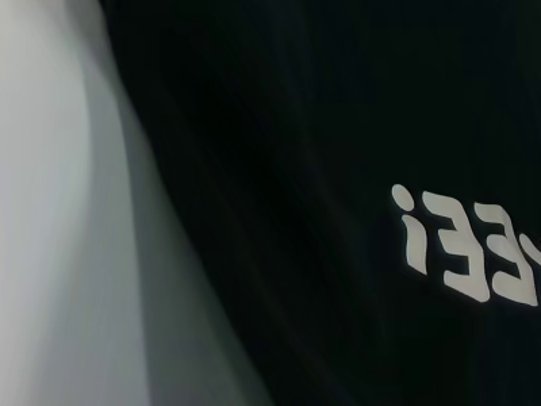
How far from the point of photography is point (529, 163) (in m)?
0.465

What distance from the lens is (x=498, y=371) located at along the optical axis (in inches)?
13.71

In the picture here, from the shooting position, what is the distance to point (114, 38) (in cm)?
28.8

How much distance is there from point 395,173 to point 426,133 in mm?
46

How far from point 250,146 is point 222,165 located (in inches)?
0.48

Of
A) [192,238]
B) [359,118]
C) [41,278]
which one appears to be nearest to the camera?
[41,278]

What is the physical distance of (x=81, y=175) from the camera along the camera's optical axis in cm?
25.3

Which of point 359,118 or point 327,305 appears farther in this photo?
point 359,118

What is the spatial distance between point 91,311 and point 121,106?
3.05 inches

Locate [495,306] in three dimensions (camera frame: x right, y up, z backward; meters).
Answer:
(0.102, -0.047, -0.370)

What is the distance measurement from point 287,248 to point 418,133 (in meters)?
0.139

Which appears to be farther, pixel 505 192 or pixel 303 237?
pixel 505 192

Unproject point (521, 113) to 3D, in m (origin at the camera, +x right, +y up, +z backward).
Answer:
(0.147, 0.053, -0.487)

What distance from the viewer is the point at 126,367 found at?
0.760 ft

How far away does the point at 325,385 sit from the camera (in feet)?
0.845

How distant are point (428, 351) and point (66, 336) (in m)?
0.154

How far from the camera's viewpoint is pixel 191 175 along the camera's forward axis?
0.274 m

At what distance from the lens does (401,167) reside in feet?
1.223

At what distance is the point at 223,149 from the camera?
0.288 metres

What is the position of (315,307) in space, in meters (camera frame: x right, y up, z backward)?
(0.015, -0.036, -0.279)

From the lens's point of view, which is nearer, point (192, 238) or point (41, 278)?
point (41, 278)

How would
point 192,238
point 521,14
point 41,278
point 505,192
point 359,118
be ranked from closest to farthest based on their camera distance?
point 41,278 < point 192,238 < point 359,118 < point 505,192 < point 521,14

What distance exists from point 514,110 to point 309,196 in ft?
0.789
